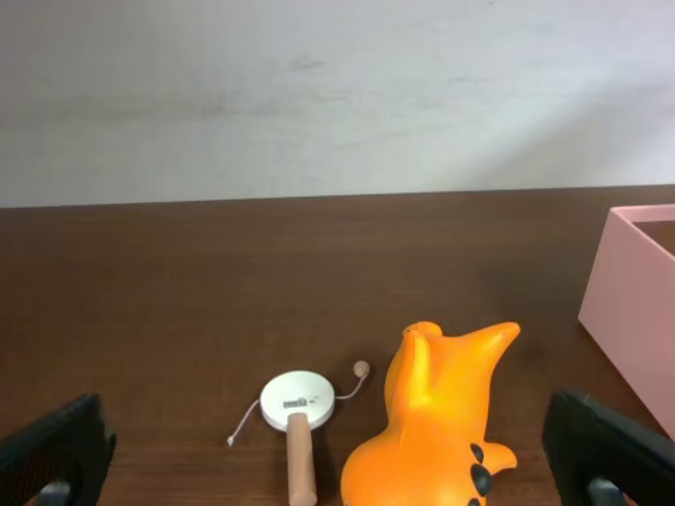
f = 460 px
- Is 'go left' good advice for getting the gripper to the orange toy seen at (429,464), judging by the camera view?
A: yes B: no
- B
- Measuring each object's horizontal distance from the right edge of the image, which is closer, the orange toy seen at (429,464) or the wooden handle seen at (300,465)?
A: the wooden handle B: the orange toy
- B
